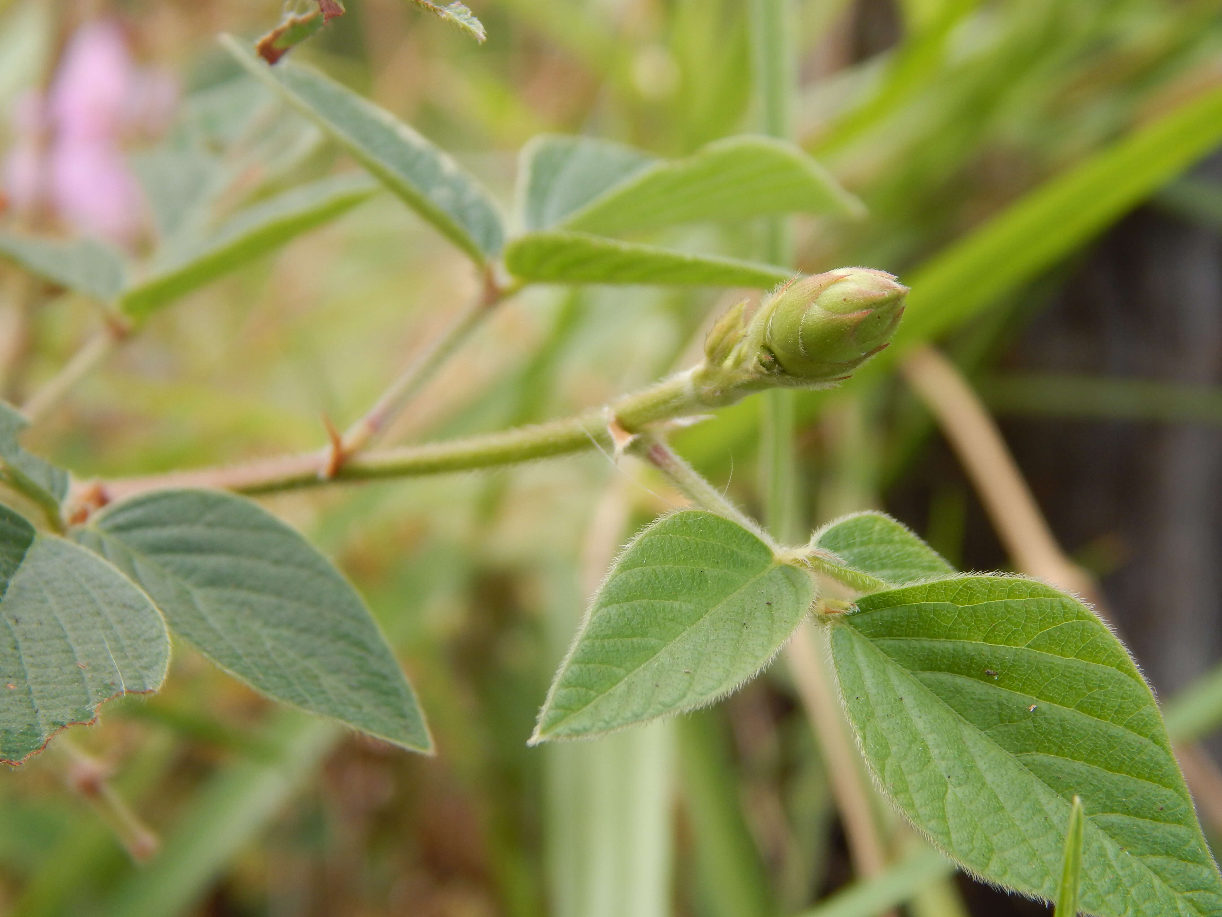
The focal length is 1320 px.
Query: Between the green leaflet @ (262, 605) and the green flower bud @ (829, 323), what's the distance?
Result: ~1.6 inches.
Query: Between point (1033, 705) and the hairy stem @ (437, 455), what's the distance?
Result: ~1.6 inches.
Query: In this picture, how far from the camera is the hairy stem @ (437, 455)?
Result: ~3.6 inches.
